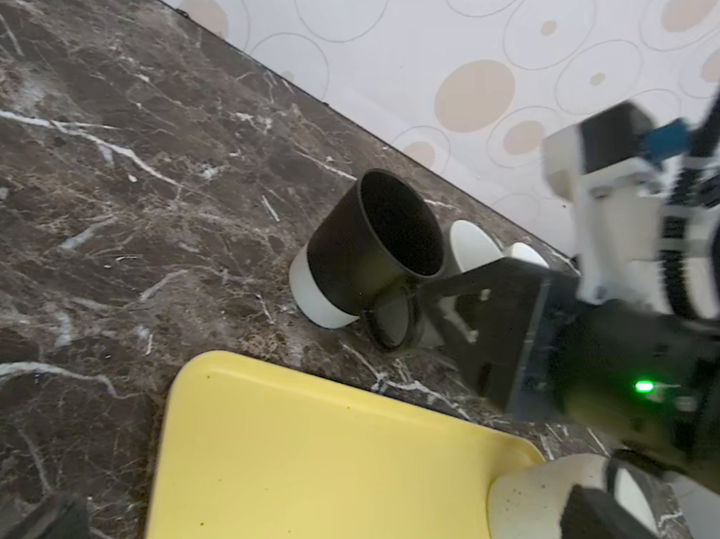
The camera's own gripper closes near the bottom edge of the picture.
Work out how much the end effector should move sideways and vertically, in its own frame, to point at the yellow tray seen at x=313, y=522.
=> Move 0.006 metres left and 0.187 metres down.
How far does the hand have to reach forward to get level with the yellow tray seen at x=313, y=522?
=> 0.133 metres in the pointing direction.
